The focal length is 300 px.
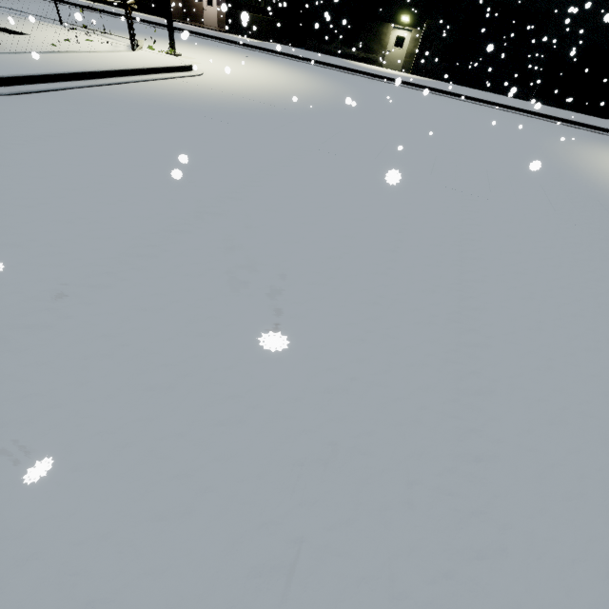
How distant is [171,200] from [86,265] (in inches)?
68.1

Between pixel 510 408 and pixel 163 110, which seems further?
pixel 163 110

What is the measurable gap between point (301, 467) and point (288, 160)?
6128 mm

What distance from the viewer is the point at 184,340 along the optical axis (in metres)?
2.78

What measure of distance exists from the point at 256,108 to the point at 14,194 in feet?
24.6

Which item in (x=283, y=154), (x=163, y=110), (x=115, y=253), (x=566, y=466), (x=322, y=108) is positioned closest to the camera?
(x=566, y=466)

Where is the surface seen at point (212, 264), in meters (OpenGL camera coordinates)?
(-1.09, 0.48, -3.63)

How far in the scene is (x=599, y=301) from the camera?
14.2 feet

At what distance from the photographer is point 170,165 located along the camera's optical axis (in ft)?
18.0

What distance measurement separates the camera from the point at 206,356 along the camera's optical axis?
2684 mm

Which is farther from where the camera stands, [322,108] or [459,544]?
[322,108]

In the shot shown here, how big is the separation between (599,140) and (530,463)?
20525 mm

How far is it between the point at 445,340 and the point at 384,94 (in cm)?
1667

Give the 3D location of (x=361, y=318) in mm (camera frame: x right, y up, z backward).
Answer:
(619, -151, -3328)

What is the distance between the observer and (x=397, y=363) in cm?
296

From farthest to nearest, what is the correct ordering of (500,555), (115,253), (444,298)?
(444,298), (115,253), (500,555)

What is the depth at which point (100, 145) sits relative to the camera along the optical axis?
5.64 meters

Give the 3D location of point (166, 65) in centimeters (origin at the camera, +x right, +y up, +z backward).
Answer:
(-486, 847, -1077)

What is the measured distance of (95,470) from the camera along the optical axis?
1942 mm

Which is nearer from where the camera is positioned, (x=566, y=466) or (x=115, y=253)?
(x=566, y=466)

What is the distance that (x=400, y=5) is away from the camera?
72.0 feet

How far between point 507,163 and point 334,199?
7162mm

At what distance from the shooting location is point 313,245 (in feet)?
13.9
